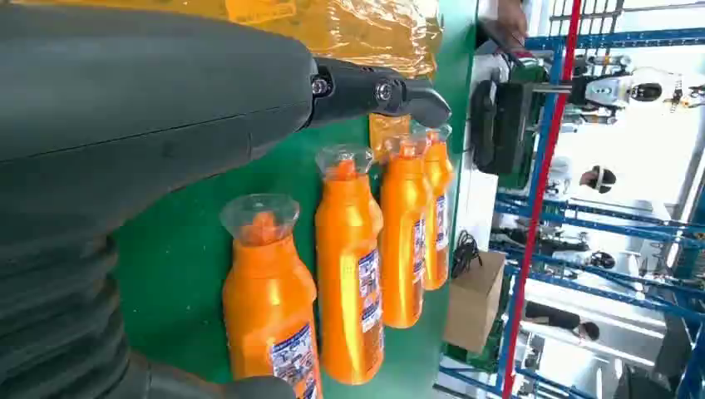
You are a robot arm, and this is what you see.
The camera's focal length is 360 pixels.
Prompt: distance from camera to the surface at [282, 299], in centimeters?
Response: It's roughly 28.3 cm from the lens.

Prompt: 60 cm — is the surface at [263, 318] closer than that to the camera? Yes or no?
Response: yes

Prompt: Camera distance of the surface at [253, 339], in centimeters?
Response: Maybe 27.9 cm.

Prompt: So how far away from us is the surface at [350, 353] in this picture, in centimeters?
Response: That's 41.0 cm.

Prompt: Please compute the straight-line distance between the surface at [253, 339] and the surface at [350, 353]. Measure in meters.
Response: They're about 0.164 m apart.

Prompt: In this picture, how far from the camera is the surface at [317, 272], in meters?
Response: About 0.406 m.

